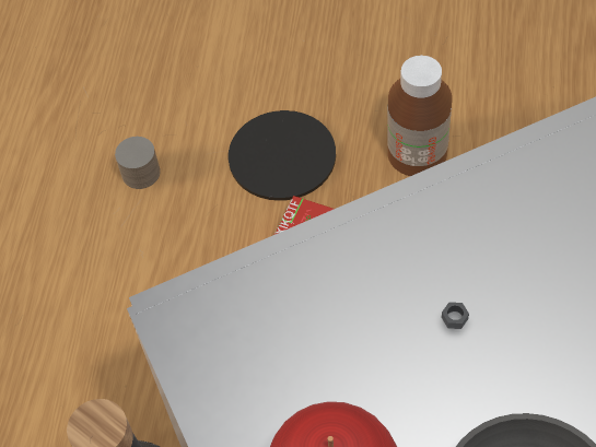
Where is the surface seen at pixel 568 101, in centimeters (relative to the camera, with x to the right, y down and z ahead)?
(22.5, -10.2, 94.5)

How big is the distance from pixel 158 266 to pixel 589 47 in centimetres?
41.4

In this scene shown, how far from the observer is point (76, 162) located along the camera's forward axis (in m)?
0.94

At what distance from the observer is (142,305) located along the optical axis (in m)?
0.64

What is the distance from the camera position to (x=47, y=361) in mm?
842

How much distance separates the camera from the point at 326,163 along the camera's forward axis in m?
0.92

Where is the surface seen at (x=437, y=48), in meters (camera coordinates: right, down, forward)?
(0.121, -0.152, 0.984)

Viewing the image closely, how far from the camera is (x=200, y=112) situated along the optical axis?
0.96m

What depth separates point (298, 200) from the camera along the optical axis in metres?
0.86

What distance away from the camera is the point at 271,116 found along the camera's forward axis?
3.114ft

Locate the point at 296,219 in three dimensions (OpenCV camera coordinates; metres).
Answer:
(-0.001, -0.003, 0.856)

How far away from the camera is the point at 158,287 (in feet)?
2.12

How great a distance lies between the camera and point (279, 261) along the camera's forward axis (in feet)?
2.14
